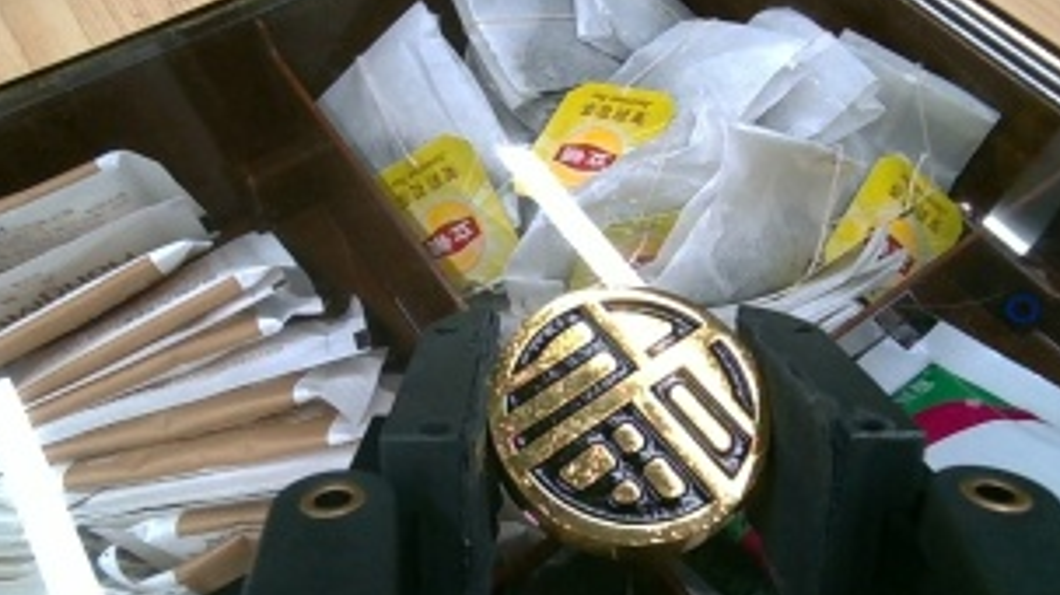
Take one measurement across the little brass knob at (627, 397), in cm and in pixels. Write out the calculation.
Real size ≈ 3.1 cm
Edge pixels: (627, 292), (627, 554)
Apparent size = 554 - 292 = 262 px
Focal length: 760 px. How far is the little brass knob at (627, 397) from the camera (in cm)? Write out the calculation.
Distance from the camera = focal length × real size / apparent size = 760 × 3.1 / 262 = 9.0 cm
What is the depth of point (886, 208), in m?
0.166
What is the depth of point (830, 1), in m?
0.183
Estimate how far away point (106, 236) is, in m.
0.143
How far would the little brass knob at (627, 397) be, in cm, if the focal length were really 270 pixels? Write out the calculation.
Distance from the camera = focal length × real size / apparent size = 270 × 3.1 / 262 = 3.2 cm
